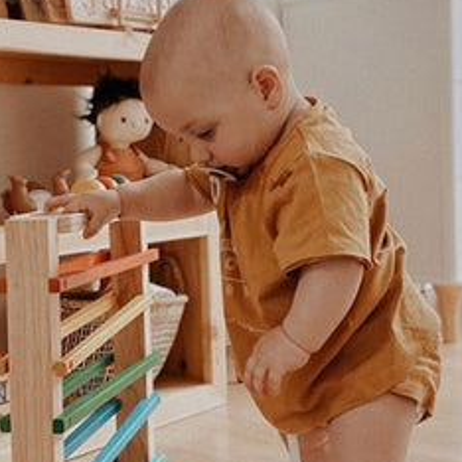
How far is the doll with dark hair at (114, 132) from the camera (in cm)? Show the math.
Edge pixels: (109, 74), (109, 186)
True span ≈ 18.1 cm
Span in the image = 186 - 74 = 112 px
Focal length ≈ 1000 px
Distance = focal length * true span / span in the image = 1000 * 18.1 / 112 = 161.6 cm
